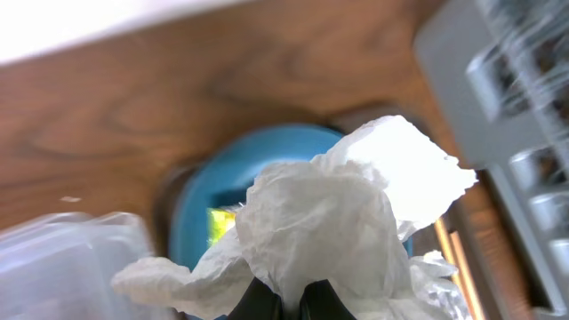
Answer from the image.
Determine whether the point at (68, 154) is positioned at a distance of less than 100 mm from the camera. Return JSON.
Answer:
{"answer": false}
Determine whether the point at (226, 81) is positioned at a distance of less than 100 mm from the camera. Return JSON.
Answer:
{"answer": false}
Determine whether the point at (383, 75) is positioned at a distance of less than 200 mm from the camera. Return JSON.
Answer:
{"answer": false}
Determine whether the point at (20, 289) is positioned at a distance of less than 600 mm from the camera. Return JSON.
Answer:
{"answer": true}
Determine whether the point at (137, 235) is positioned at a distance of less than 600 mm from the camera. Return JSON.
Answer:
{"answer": true}
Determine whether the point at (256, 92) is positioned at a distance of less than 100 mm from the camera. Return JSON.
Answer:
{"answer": false}
